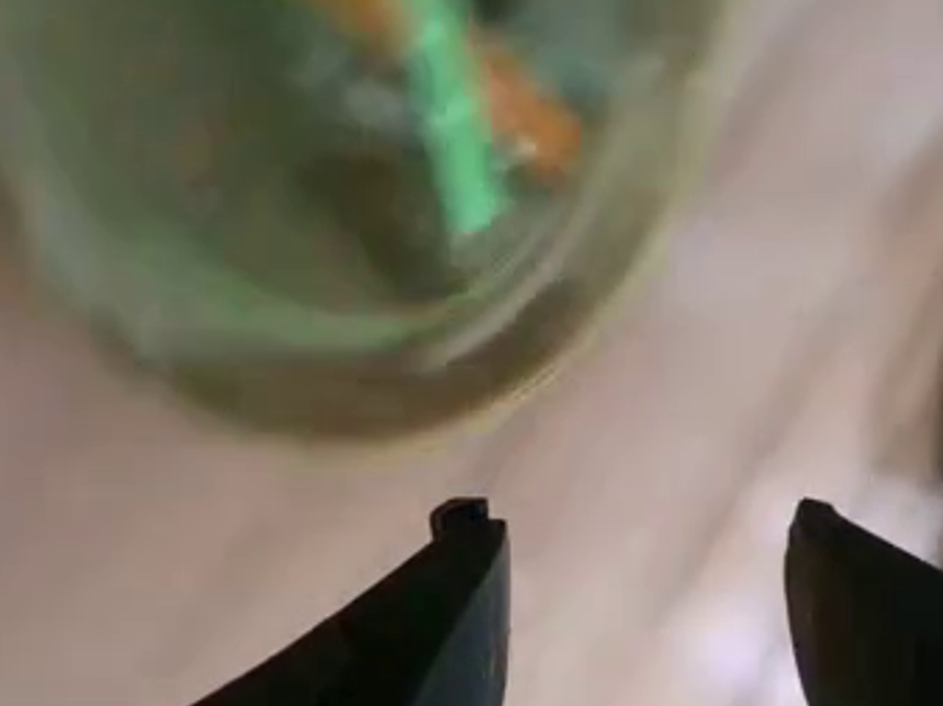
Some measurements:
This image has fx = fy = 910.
Up or down, in the image from the gripper's camera, to point the fingers at the plate at pixel (x=305, y=126)? Return JSON.
Answer:
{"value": "up"}
Is the plate at pixel (x=305, y=126) to the gripper's left or to its right? Return JSON.
Answer:
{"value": "left"}
